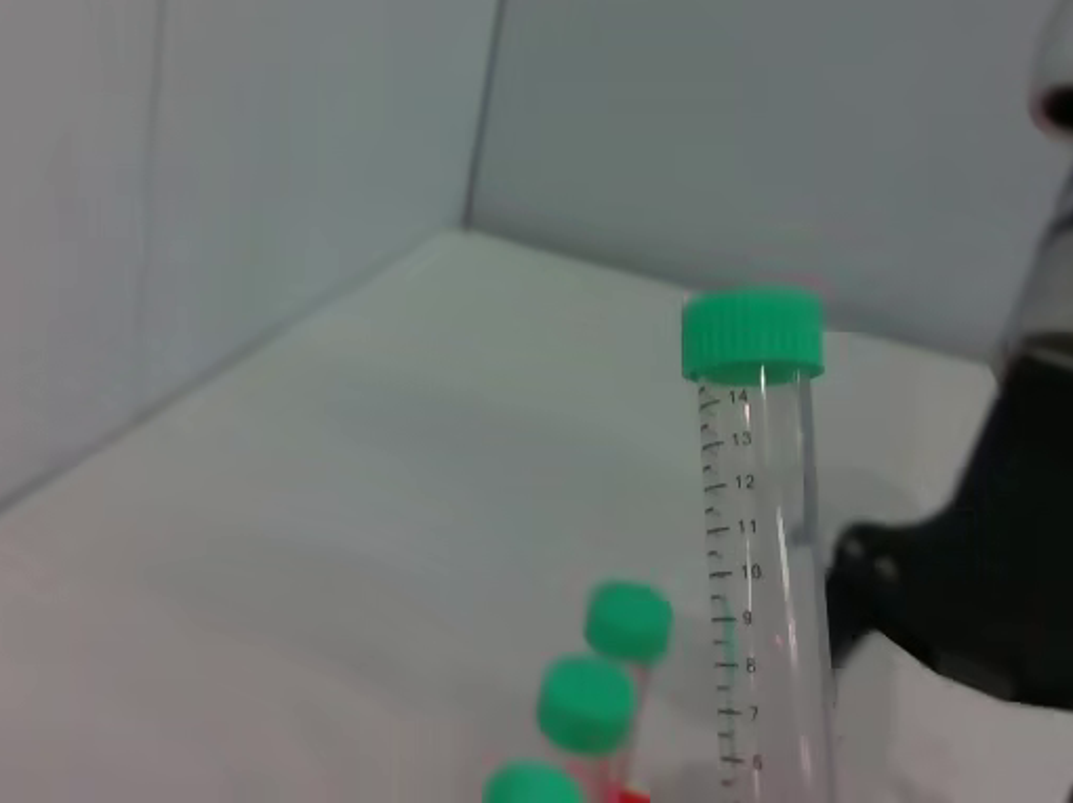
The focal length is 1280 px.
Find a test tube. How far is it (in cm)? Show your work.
Pixel: (588, 703)
Opposite edges: (539, 720), (626, 735)
Span in pixels = √((626 − 539)² + (735 − 720)²) = 88 px
Actual span ≈ 1.9 cm
Depth = focal length × actual span / span in pixels = 1280 × 1.9 / 88 = 27.6 cm
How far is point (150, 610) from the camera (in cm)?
46.1
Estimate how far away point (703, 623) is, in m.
0.506
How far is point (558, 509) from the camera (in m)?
0.565
